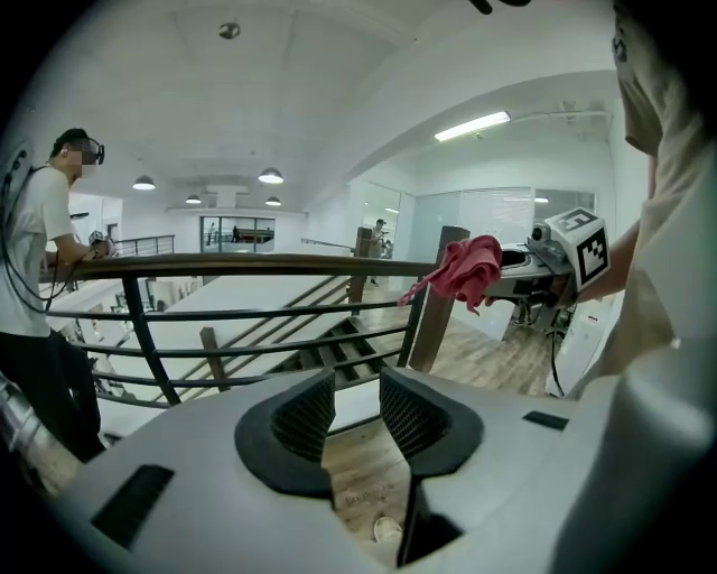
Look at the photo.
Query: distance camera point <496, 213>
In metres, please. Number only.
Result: 2.2
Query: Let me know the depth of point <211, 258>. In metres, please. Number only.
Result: 0.5
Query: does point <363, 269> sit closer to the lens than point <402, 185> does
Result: Yep.
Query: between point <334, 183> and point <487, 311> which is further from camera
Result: point <334, 183>
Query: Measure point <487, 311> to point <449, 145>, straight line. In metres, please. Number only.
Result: 3.4
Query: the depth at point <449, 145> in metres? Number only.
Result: 2.7
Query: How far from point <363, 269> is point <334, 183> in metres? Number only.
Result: 3.2
